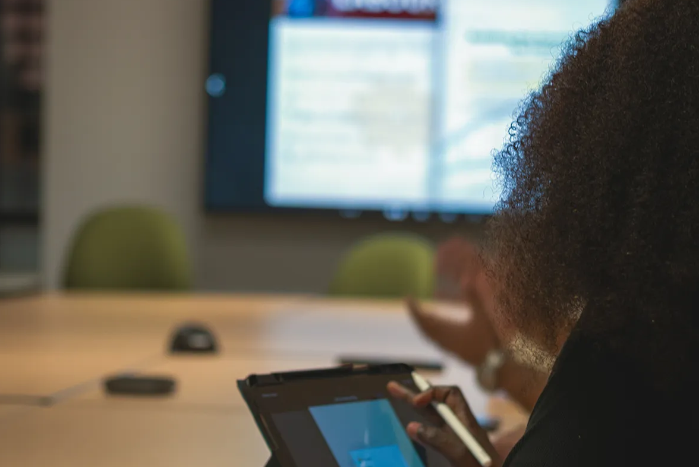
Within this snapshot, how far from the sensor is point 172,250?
15.8 ft

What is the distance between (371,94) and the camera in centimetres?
553

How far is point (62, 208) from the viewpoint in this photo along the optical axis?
5.96 m

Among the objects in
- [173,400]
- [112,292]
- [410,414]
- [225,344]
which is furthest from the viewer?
[112,292]

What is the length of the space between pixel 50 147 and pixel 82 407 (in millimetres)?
4258

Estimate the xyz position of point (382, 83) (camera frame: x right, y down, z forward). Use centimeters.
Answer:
(16, -72, 551)

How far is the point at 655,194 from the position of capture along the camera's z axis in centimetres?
69

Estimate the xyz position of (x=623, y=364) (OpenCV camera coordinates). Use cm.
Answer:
(17, 8, 71)

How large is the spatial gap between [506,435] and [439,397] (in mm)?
150

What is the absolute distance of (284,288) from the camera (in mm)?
5847

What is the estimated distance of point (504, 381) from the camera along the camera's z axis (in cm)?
199

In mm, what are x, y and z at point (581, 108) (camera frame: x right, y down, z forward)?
(150, -81, 748)

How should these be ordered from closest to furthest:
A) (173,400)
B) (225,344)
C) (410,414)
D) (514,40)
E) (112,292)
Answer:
(410,414), (173,400), (225,344), (112,292), (514,40)

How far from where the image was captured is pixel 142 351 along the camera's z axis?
2.66 m

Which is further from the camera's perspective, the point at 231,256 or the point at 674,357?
the point at 231,256

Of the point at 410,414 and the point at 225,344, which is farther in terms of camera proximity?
the point at 225,344

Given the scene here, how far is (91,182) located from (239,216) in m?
0.81

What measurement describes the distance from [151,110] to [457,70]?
5.17ft

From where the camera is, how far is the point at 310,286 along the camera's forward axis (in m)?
5.83

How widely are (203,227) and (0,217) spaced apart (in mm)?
2007

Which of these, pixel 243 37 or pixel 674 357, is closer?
pixel 674 357

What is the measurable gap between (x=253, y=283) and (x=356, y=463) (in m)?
4.85

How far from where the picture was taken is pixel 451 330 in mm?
2376
